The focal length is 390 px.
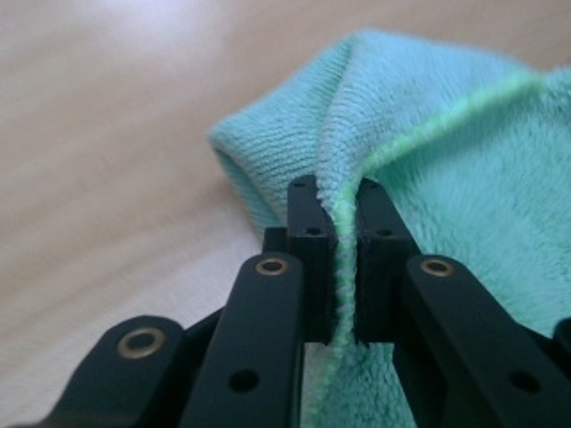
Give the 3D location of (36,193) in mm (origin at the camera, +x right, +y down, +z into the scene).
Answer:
(-95, -8, 153)

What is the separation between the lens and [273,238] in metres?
0.10

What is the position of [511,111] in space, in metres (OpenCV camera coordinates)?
(0.084, -0.038, 0.139)

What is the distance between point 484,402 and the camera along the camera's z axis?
0.155 ft

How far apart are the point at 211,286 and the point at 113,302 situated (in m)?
0.03

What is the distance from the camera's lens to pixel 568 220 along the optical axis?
0.13 meters

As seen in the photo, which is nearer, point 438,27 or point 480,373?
point 480,373

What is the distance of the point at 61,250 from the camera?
0.14 meters

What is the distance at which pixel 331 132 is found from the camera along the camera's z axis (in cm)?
11.1

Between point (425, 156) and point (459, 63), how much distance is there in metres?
0.04

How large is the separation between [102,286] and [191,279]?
0.03m

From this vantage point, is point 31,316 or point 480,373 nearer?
point 480,373

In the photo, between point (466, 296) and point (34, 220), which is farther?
point (34, 220)

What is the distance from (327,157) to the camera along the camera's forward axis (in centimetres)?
10.7

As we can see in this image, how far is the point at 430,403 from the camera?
0.217ft

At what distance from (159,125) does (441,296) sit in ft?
0.45

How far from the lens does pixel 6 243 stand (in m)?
0.14

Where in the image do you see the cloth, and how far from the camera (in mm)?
(500, 205), 134 mm
